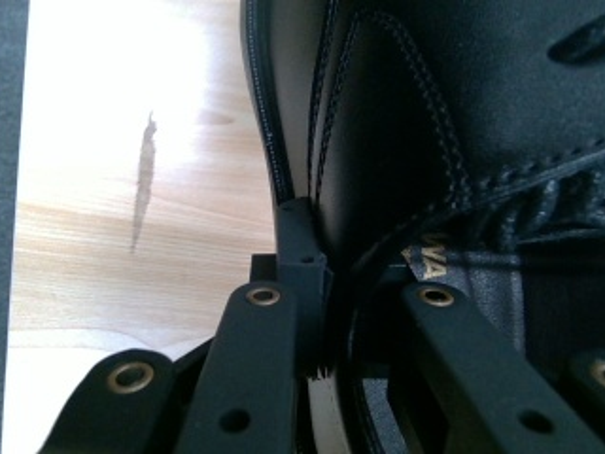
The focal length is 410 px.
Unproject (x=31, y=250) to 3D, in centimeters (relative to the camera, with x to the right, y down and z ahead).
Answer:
(-17.6, 1.5, 25.6)

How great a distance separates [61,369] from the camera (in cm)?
27.0

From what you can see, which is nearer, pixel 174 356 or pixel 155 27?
pixel 155 27

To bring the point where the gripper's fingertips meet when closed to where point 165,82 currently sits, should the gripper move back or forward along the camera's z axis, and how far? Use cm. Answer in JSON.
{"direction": "forward", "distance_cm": 15.2}

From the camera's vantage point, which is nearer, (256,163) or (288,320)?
(288,320)

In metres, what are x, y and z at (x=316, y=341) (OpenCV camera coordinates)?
(0.003, 0.024, 0.087)

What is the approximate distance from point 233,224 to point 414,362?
227 millimetres

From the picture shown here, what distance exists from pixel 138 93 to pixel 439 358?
25.9 centimetres

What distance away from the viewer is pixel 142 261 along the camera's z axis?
0.275 metres

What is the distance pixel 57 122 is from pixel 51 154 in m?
0.021

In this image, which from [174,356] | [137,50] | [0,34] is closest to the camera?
[137,50]

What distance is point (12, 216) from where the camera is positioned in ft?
2.977

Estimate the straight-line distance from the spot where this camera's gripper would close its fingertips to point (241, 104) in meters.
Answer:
0.193

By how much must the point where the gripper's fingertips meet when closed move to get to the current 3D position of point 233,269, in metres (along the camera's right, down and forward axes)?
(-0.054, 0.028, 0.180)

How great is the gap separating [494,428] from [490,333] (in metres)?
0.021

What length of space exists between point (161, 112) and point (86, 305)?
0.139m

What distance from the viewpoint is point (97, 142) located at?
258mm

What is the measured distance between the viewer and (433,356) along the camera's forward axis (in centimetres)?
6.4

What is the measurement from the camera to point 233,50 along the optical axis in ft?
0.895

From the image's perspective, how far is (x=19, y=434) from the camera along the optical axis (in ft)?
0.882

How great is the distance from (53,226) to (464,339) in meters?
0.269

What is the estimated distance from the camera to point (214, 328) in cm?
29.4

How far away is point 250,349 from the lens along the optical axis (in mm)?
63

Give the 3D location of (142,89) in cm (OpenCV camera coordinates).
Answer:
(-10.4, -8.9, 26.1)

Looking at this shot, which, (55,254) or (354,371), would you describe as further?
(55,254)

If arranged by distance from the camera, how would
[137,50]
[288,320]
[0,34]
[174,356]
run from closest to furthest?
[288,320] → [137,50] → [174,356] → [0,34]

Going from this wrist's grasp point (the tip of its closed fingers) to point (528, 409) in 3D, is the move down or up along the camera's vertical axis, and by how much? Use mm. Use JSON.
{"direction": "down", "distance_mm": 21}
